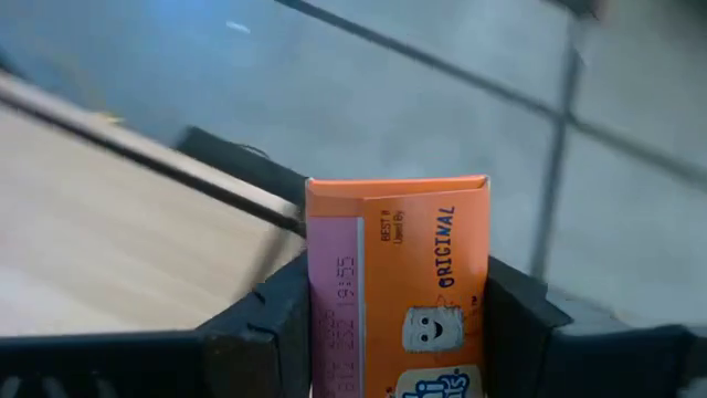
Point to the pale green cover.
This photo doesn't show any pale green cover.
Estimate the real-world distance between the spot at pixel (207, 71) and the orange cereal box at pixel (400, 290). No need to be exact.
1.7 metres
